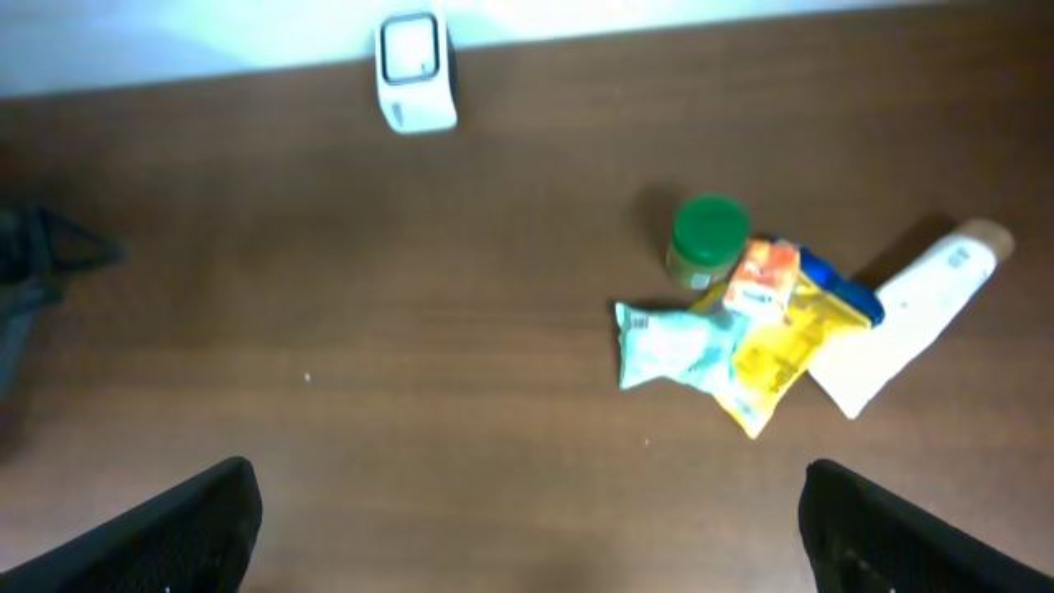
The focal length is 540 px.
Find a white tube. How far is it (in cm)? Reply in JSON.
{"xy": [929, 289], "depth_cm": 47.7}
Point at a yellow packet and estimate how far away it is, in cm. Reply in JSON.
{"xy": [768, 359], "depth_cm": 48.5}
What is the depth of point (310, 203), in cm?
68.0
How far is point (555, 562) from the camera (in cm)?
48.2
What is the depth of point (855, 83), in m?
0.615
